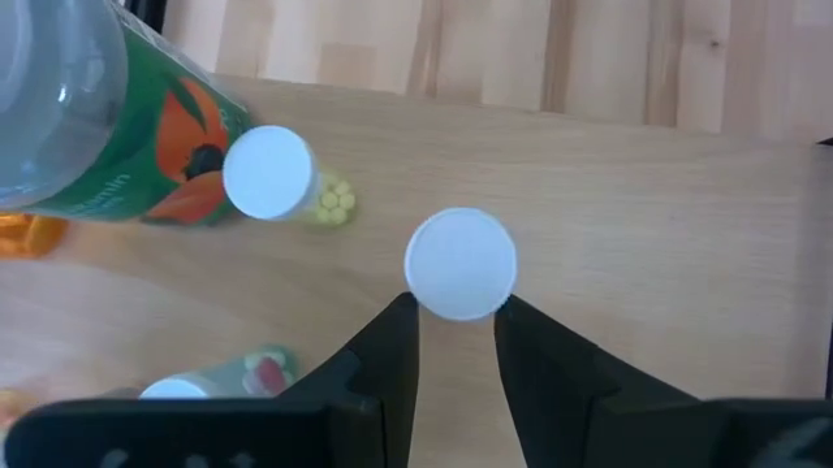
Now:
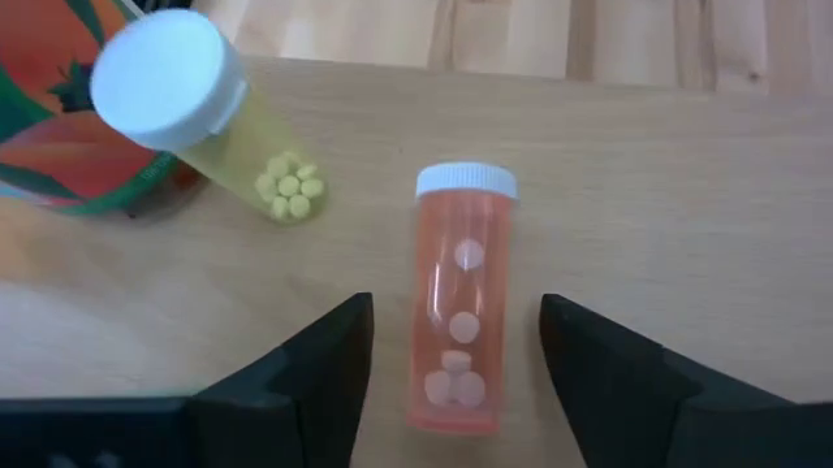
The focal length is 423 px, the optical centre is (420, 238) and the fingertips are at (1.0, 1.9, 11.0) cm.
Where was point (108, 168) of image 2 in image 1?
[205, 205]
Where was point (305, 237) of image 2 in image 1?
[344, 237]
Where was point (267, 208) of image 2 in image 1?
[313, 218]
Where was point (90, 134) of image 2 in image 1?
[198, 188]
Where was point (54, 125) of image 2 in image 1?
[180, 190]
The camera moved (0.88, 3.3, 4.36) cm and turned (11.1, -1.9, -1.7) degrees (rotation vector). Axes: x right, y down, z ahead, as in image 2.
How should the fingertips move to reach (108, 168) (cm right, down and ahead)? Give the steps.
Match in image 1: (205, 205)
Lens distortion: small
Without the rotation = (205, 205) rotated by (-11.1, 1.9, 1.7) degrees = (222, 281)
Disparity in x = 222 - 108 = 114 px
Pixels from centre = 222 - 420 = -198 px
Depth = (focal length × move right - pixels from centre × move ahead) / disparity = (423 × 0.88 - (-198) × 4.36) / 114 = (372.24 - (-863.28)) / 114 = 1235.52 / 114 = 10.8 cm
Right of the camera = (x - centre x) × depth / focal length = (108 - 420) × 10.8 / 423 = -8.0 cm
Down from the camera = (y - centre y) × depth / focal length = (168 - 238) × 10.8 / 423 = -1.8 cm
Offset = (right, down, depth) - fingertips = (-8.0, -1.8, 10.8) - (1.0, 1.9, 11.0) = (-9.0, -3.7, -0.2) cm
Would the fingertips close on that exact spot? no
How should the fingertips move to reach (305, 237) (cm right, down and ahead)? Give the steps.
Match in image 1: (344, 237)
Lens distortion: small
Without the rotation = (344, 237) rotated by (-11.1, 1.9, 1.7) degrees = (356, 318)
Disparity in y = 318 - 237 = 81 px
Pixels from centre = 318 - 238 = 80 px
Depth = (focal length × move down - pixels from centre × move ahead) / disparity = (423 × 3.3 - 80 × 4.36) / 81 = (1395.9 - 348.8) / 81 = 1047.1 / 81 = 12.9 cm
Right of the camera = (x - centre x) × depth / focal length = (305 - 420) × 12.9 / 423 = -3.5 cm
Down from the camera = (y - centre y) × depth / focal length = (237 - 238) × 12.9 / 423 = 0.0 cm
Offset = (right, down, depth) - fingertips = (-3.5, 0.0, 12.9) - (1.0, 1.9, 11.0) = (-4.5, -1.9, 1.9) cm
Would the fingertips close on that exact spot? no
